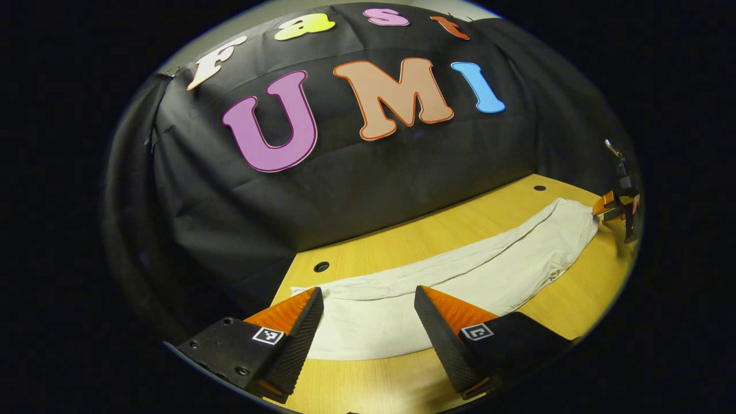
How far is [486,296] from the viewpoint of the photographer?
225 millimetres

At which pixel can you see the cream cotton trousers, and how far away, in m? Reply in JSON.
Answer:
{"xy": [459, 276], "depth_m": 0.300}

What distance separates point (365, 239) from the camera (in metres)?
0.590

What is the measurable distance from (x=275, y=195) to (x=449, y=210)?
56.7 cm

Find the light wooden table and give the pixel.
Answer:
(402, 380)

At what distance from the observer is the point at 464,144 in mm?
512

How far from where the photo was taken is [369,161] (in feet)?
1.650

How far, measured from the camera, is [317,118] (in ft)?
1.398

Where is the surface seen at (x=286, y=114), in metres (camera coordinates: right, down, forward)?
(-0.225, -0.301, 0.405)

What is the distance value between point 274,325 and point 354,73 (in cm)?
60.1

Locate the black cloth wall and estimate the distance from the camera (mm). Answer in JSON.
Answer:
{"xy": [344, 173], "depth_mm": 508}

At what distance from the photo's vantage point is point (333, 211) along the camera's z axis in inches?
21.89

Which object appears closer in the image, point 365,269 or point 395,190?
point 365,269

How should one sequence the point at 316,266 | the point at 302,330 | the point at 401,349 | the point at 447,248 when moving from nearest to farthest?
the point at 302,330 < the point at 401,349 < the point at 447,248 < the point at 316,266

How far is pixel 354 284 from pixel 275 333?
340 millimetres

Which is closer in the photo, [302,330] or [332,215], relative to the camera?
[302,330]

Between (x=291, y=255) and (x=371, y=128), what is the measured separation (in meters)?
0.541

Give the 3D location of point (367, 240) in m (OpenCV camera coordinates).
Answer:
(-0.001, 0.106, 0.581)

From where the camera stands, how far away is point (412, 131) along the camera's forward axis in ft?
1.573

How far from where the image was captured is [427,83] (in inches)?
16.45
